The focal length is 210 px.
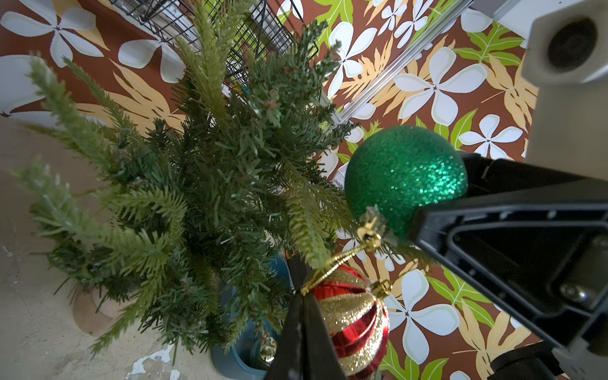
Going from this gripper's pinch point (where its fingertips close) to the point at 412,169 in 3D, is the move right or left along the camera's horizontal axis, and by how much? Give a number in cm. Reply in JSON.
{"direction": "right", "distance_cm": 4.6}

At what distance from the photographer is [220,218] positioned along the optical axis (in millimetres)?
152

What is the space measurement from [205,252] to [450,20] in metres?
0.993

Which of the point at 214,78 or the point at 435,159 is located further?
the point at 214,78

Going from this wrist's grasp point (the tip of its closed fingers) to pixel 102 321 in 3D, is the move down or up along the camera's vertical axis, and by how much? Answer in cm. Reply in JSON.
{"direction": "down", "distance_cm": 9.5}

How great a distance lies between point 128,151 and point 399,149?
0.561ft

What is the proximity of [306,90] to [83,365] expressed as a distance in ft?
1.200

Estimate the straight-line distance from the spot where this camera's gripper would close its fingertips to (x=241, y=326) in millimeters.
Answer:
136

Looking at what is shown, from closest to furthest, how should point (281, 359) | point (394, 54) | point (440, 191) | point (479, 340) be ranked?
point (281, 359)
point (440, 191)
point (479, 340)
point (394, 54)

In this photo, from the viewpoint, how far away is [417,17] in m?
0.663

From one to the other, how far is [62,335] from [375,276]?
0.749 m

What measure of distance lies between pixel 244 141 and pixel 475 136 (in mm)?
794

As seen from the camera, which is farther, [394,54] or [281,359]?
[394,54]

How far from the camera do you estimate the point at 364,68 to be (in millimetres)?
717

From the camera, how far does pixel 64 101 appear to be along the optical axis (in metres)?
0.097

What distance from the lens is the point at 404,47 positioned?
0.748m

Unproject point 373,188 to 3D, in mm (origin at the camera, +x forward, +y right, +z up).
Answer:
(96, 32, 0)

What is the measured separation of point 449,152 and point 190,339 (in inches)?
8.06

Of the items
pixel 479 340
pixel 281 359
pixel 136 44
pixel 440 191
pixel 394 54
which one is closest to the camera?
pixel 281 359

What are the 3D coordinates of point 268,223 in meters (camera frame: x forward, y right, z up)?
(0.201, -0.033, -0.032)

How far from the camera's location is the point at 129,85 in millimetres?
396

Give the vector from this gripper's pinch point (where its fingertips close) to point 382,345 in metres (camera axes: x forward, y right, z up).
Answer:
(0.048, 0.054, -0.049)

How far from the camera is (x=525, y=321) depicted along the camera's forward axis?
0.089 metres

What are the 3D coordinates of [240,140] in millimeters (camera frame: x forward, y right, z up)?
(123, -36, 26)

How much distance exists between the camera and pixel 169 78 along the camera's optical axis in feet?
1.389

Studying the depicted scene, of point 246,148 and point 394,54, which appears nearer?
point 246,148

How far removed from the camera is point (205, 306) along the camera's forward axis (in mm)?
187
